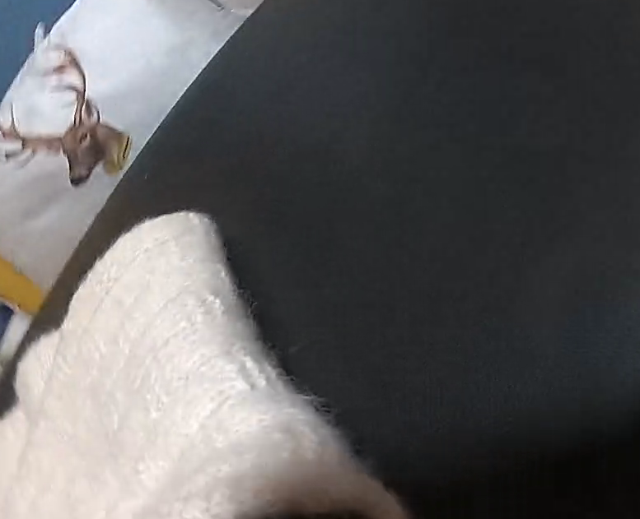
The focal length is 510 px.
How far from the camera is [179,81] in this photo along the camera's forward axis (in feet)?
2.10

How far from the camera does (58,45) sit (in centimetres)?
60.5

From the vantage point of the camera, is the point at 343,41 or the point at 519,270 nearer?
the point at 519,270

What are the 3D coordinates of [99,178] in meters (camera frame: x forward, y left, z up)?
(0.641, 0.300, 0.116)

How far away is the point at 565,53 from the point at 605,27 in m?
0.01

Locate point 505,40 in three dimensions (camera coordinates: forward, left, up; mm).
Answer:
(137, -57, 67)

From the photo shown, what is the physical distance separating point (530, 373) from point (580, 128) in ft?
0.20

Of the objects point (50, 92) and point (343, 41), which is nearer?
point (343, 41)

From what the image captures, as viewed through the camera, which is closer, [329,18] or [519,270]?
[519,270]

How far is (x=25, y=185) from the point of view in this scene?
2.037ft

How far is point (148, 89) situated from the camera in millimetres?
629

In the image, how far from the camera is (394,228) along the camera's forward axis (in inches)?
5.28

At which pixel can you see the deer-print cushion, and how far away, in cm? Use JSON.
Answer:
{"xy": [93, 98], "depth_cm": 61.2}

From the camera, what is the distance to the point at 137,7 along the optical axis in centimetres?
60.8

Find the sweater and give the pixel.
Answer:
(158,419)

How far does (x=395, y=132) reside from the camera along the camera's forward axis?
151mm

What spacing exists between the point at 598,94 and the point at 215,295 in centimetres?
11.8

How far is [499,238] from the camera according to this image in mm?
111

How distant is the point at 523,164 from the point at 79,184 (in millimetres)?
649
